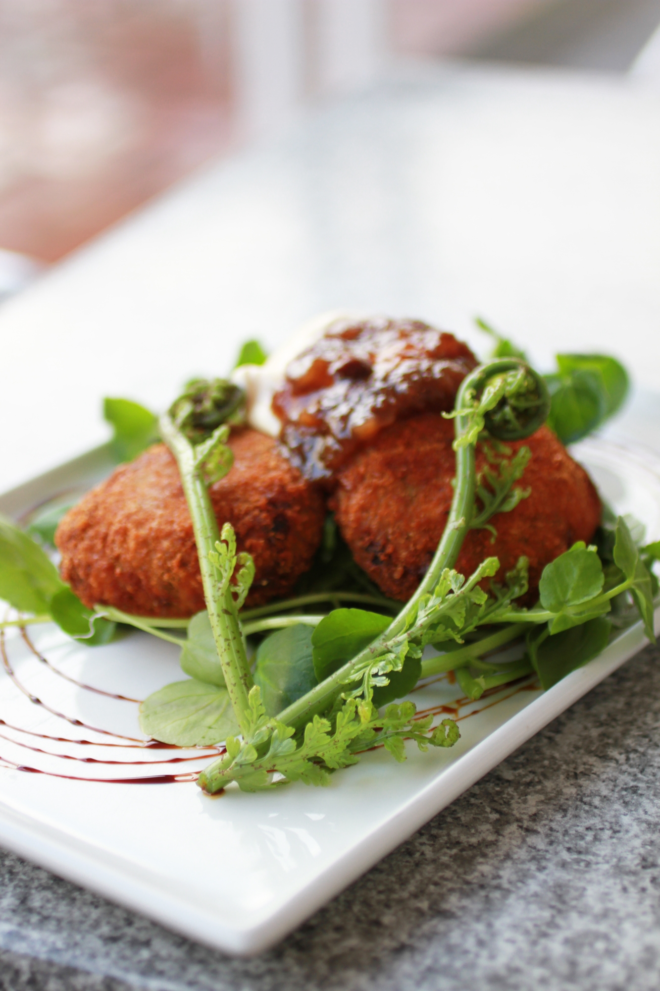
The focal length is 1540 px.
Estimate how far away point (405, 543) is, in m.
0.365
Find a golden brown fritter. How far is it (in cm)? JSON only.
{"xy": [422, 498], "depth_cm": 37.0}
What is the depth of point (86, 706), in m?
0.353
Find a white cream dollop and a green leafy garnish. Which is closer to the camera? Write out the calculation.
White cream dollop: pixel (277, 368), depth: about 42.3 cm
Green leafy garnish: pixel (317, 743), depth: about 31.3 cm
Compare the depths: 31.3 < 42.3
Answer: green leafy garnish
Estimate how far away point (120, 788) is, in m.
0.324
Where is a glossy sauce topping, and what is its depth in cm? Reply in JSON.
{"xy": [364, 386], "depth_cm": 38.8}
